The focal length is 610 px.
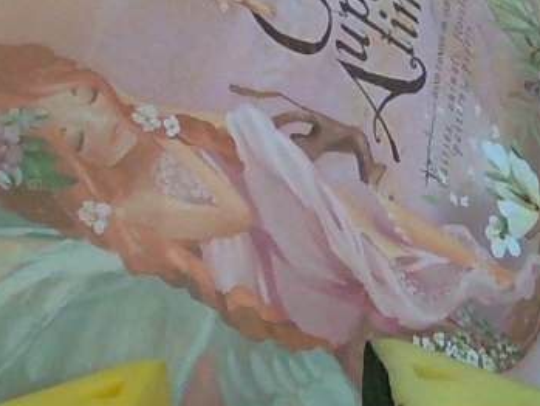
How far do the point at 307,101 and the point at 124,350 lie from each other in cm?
6.7

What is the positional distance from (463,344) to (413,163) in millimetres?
43

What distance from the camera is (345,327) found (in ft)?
0.411

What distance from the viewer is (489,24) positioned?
18.6 cm

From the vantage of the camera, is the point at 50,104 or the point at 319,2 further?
the point at 319,2

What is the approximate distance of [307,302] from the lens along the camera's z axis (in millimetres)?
122

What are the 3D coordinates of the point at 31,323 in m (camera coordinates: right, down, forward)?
(-0.037, 0.019, 0.096)

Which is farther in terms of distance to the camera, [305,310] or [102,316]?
[305,310]

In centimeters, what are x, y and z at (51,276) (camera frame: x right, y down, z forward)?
(-3.5, 1.2, 9.9)

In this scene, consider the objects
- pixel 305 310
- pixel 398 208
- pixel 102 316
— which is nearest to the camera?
pixel 102 316

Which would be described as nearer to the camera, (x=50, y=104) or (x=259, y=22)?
(x=50, y=104)

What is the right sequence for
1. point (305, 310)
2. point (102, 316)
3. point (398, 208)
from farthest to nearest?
1. point (398, 208)
2. point (305, 310)
3. point (102, 316)

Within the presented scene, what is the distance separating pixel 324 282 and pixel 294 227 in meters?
0.013

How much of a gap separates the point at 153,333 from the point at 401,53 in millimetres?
99

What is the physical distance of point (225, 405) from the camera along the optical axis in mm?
108

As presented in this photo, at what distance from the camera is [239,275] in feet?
0.380

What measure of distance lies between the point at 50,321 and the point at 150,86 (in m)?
0.048

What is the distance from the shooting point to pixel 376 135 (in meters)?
0.145

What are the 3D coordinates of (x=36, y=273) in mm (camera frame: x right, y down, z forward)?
(-37, 11, 98)

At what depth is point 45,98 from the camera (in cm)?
10.6

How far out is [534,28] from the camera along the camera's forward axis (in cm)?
20.0

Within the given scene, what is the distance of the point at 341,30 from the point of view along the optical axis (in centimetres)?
15.1
